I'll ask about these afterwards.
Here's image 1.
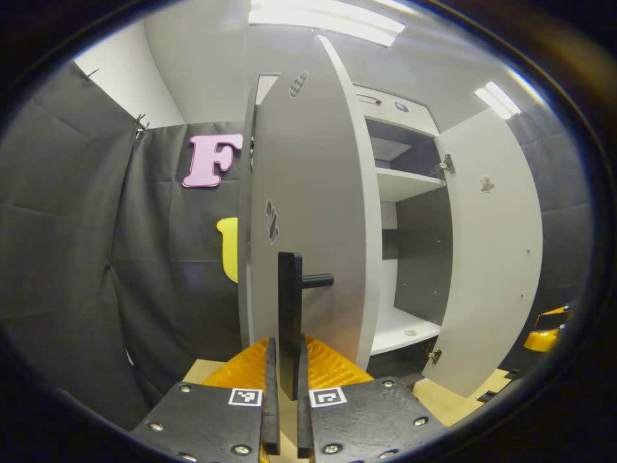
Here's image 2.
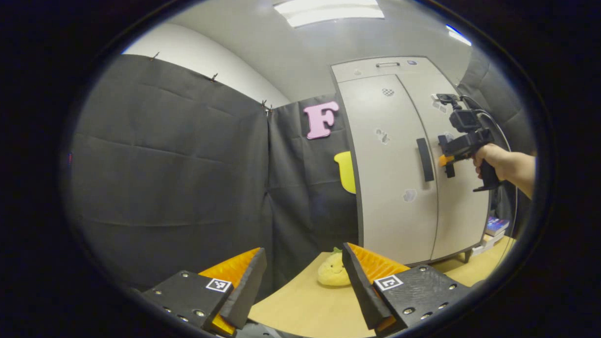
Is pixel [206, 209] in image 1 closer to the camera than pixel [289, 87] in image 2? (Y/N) Y
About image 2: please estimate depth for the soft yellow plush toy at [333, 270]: Approximately 50.4 cm
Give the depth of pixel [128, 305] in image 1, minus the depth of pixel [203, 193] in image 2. -26.5 cm
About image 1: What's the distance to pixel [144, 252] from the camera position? Approximately 48.2 cm
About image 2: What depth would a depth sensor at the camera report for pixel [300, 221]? Approximately 107.6 cm
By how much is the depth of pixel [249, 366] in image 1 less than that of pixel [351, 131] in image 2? 40.2 cm
